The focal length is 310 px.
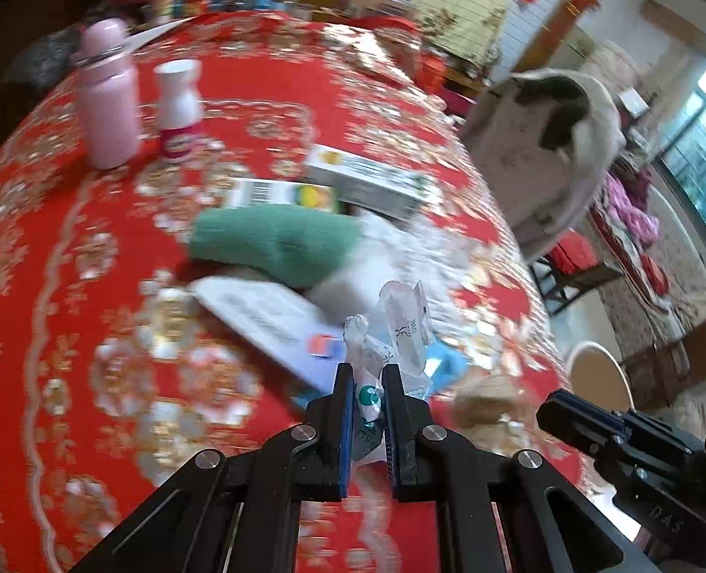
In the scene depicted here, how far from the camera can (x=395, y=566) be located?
15.3 cm

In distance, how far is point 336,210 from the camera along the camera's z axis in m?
0.269

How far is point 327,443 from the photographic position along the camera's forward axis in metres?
0.076

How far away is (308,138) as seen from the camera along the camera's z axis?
36.1cm

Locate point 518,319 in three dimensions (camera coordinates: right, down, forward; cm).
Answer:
(18.2, 3.5, 30.9)

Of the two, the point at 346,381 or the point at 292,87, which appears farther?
the point at 292,87

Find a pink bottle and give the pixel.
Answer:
[105,97]

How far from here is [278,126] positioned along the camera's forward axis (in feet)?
1.179

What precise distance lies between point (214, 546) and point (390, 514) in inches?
7.05

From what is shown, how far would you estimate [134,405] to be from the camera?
0.163 metres

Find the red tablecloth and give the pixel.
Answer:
(92, 272)

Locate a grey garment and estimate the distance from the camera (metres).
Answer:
(547, 135), 0.601 metres

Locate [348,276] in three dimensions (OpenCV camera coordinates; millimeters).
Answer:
(-3, -6, 196)

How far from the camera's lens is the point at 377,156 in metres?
0.382

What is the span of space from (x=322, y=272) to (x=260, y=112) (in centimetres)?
29.8

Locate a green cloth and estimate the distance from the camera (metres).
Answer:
(279, 242), 0.208 metres

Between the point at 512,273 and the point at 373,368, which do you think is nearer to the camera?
the point at 373,368

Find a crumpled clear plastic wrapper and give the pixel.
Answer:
[400, 323]

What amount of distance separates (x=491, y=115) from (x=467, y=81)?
203.5cm

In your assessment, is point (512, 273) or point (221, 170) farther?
point (512, 273)

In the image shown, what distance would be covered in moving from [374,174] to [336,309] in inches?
5.92

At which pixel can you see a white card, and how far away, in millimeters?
(269, 323), 200 millimeters

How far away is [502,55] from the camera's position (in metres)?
2.161
